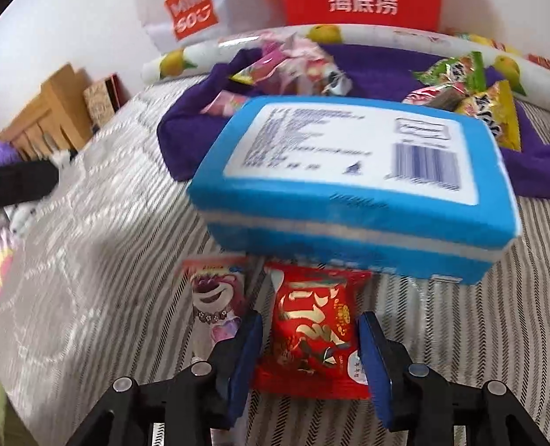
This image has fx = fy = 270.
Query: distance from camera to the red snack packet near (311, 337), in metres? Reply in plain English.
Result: The red snack packet near (311, 337) appears at a camera distance of 0.100 m.
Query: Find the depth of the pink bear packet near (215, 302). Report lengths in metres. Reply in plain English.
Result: From the look of it, the pink bear packet near (215, 302) is 0.124 m from the camera.
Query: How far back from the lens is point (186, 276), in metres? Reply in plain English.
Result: From the viewpoint of this photo, point (186, 276) is 0.162 m away.
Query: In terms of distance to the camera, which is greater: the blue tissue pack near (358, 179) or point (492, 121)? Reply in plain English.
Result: Of the blue tissue pack near (358, 179) and point (492, 121), the one sitting further away is point (492, 121).
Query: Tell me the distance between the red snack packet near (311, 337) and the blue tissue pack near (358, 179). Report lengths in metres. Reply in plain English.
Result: The distance separating the red snack packet near (311, 337) and the blue tissue pack near (358, 179) is roughly 0.066 m.
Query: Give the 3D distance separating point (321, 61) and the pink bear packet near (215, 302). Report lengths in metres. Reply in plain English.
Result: The segment joining point (321, 61) and the pink bear packet near (215, 302) has a length of 0.198 m.
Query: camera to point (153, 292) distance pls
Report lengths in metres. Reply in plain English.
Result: The range from the camera to point (153, 292) is 0.159 m.
